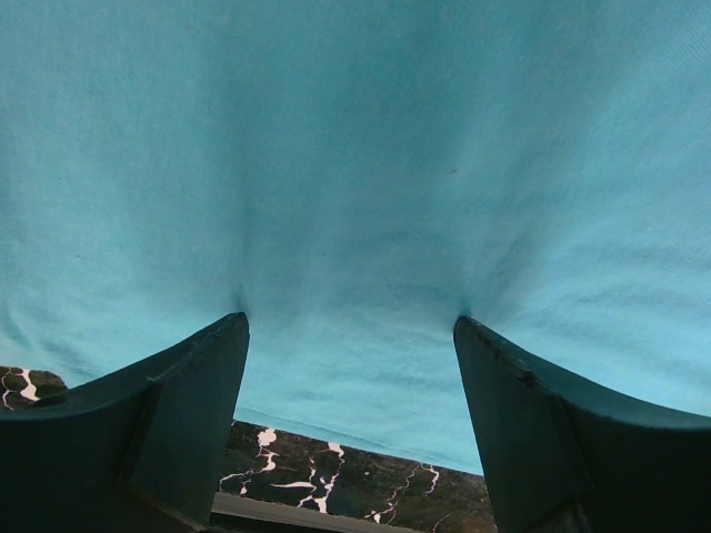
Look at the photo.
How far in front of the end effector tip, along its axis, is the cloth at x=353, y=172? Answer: 0.02 meters in the pointing direction.
